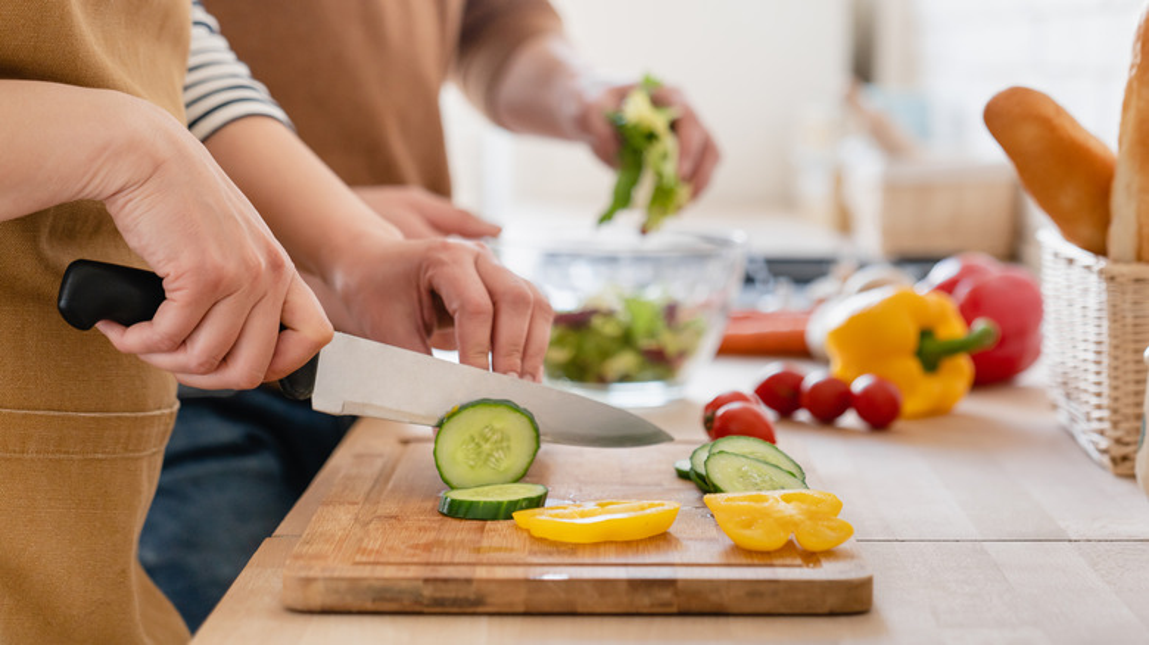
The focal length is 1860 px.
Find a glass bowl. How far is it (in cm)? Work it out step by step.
Position in the image: (628, 305)
Opposite edges: (495, 252), (725, 320)
Apparent size = √((725 - 495)² + (320 - 252)²) = 240 px
Physical size ≈ 17.3 cm
Depth = focal length × physical size / apparent size = 1860 × 17.3 / 240 = 134.1 cm
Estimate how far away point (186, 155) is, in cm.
90.4
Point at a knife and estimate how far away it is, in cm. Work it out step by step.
Position in the image: (370, 370)
Opposite edges: (61, 290), (666, 441)
Apparent size = √((666 - 61)² + (441 - 290)²) = 624 px
Physical size ≈ 36.0 cm
Depth = focal length × physical size / apparent size = 1860 × 36.0 / 624 = 107.3 cm
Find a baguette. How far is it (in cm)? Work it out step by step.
Position in the image: (1056, 162)
Opposite edges: (1006, 90), (1105, 254)
Apparent size = √((1105 - 1006)² + (254 - 90)²) = 192 px
Physical size ≈ 11.9 cm
Depth = focal length × physical size / apparent size = 1860 × 11.9 / 192 = 115.3 cm
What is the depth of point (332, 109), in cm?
137.4
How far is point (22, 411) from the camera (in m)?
0.99
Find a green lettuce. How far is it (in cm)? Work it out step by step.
Position in the image: (647, 158)
Opposite edges: (642, 80), (650, 231)
Apparent size = √((650 - 642)² + (231 - 80)²) = 151 px
Physical size ≈ 11.7 cm
Depth = focal length × physical size / apparent size = 1860 × 11.7 / 151 = 144.1 cm
